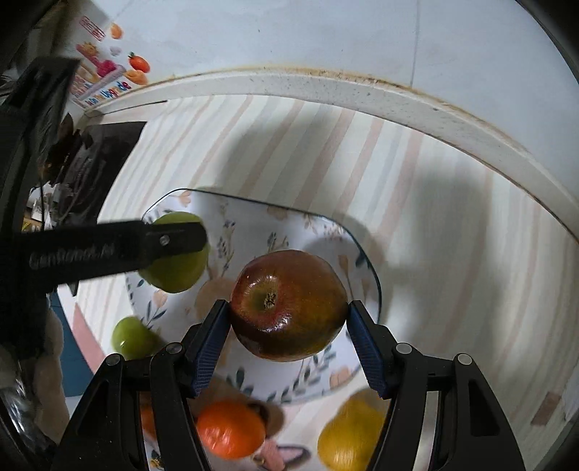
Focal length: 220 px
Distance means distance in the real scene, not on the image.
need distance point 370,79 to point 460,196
approx. 0.147 m
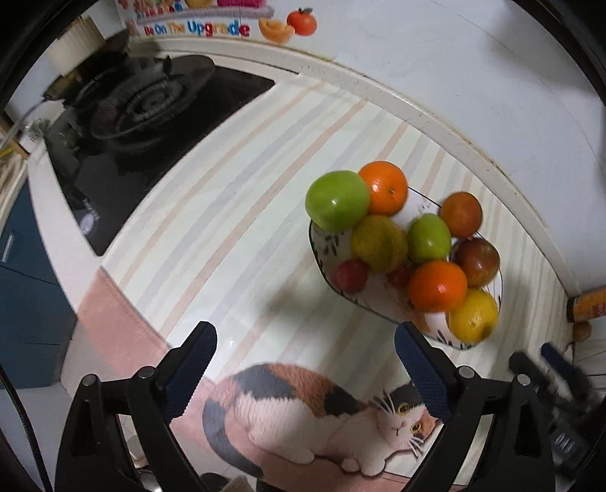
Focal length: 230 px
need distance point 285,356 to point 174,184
approx. 0.249 m
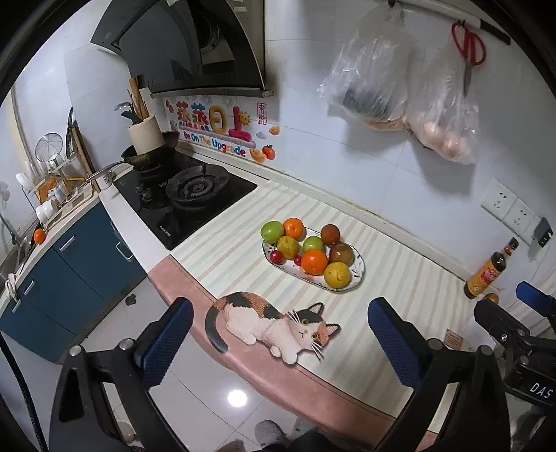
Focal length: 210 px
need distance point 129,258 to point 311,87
approx. 0.842 m
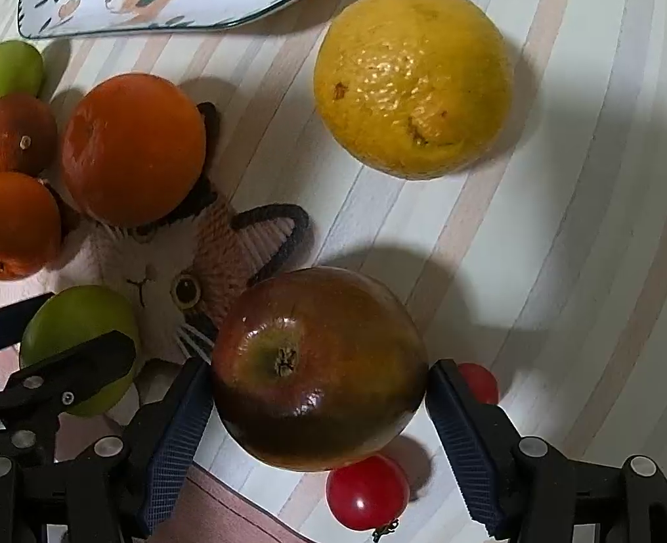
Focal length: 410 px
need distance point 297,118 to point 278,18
approx. 0.055 m
